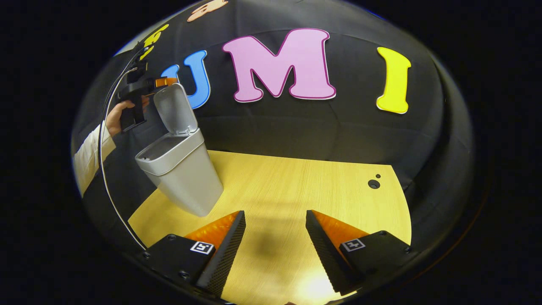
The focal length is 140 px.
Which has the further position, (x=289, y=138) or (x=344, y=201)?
(x=289, y=138)

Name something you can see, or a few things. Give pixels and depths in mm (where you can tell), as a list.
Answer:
- light wooden desktop (296, 186): 490 mm
- black cloth wall (296, 123): 475 mm
- grey desktop garbage bin (179, 171): 300 mm
- white sleeve (86, 154)

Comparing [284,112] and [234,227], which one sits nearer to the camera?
[234,227]

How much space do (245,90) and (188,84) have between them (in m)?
0.286

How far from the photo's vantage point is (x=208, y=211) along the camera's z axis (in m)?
0.418

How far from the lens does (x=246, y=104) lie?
46.5 centimetres

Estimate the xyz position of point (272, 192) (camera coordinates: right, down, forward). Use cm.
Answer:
(0.3, 15.0, 48.2)

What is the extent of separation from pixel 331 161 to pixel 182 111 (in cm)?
64.0

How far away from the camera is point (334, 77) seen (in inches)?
12.29

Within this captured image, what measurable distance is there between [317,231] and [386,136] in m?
0.532

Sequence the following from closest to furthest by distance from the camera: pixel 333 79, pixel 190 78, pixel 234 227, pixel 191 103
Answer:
pixel 234 227 < pixel 333 79 < pixel 190 78 < pixel 191 103

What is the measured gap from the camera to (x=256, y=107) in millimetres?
464

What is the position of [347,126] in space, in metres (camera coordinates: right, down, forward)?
(0.268, -0.122, 0.423)

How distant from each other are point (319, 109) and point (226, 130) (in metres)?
0.407

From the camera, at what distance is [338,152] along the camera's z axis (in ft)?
1.726

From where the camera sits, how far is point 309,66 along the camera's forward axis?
12.11 inches

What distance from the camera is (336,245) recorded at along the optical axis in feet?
0.229

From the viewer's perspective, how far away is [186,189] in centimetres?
32.8
